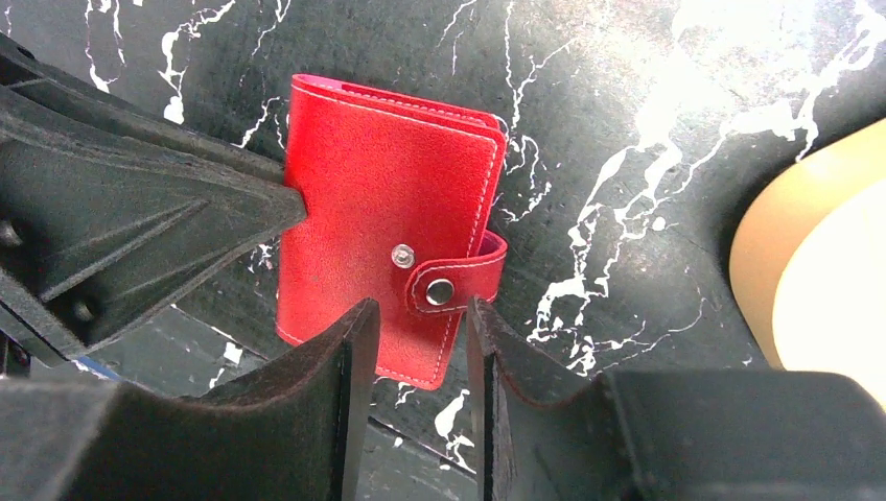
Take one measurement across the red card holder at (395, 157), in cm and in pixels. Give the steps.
Physical size ≈ 7.7 cm
Edges: (297, 226), (505, 243)
Size in pixels = √((505 - 297)² + (243 - 226)²) = 209 px
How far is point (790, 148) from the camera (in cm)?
14.3
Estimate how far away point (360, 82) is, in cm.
16.1
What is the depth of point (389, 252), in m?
0.164
